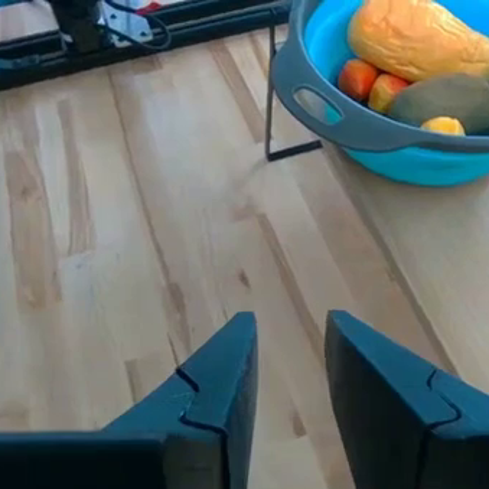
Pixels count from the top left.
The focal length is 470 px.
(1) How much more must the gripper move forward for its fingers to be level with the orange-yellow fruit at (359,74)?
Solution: 27.9cm from the fingertips.
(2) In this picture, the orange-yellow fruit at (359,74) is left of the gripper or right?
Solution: For the orange-yellow fruit at (359,74), it's right.
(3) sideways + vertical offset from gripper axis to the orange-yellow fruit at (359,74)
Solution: Move the gripper 6.6cm to the right and 6.1cm up.
